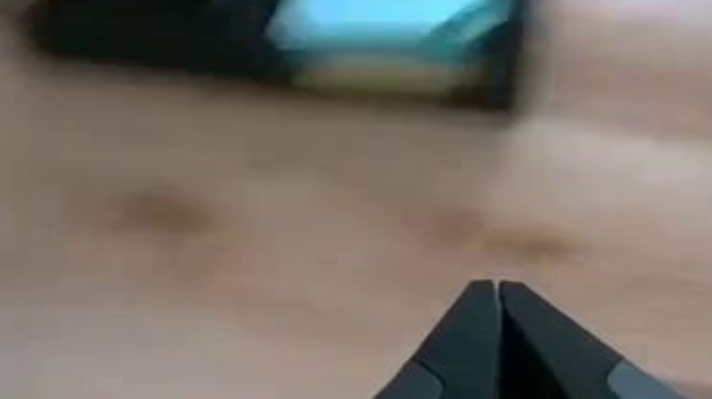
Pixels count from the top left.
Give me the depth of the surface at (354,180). 23.5 cm.
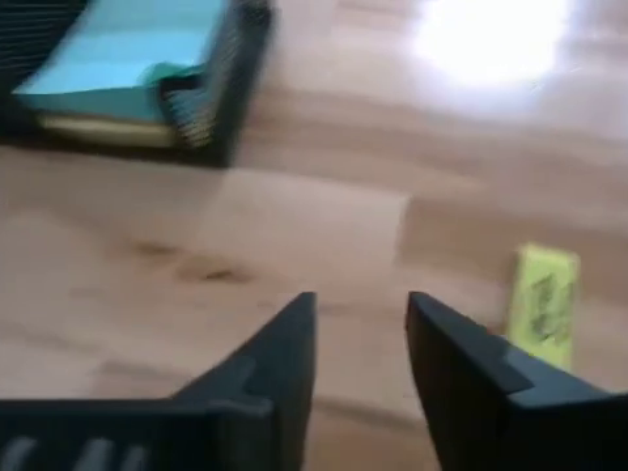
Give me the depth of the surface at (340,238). 17.7 cm.
